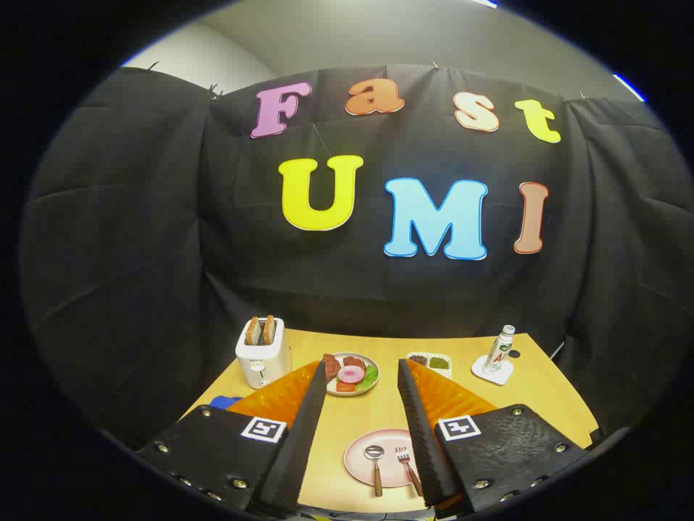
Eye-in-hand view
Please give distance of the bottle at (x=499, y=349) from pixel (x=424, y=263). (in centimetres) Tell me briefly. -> Looks like 41.9 cm.
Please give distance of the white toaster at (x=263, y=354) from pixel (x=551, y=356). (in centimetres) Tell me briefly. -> Looks like 130.0 cm.
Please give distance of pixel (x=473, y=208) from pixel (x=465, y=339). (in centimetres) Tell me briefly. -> Looks like 59.7 cm.
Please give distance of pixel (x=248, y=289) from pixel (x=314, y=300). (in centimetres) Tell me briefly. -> Looks like 29.0 cm.
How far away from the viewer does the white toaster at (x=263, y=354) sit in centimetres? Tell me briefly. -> Its depth is about 50.5 cm.
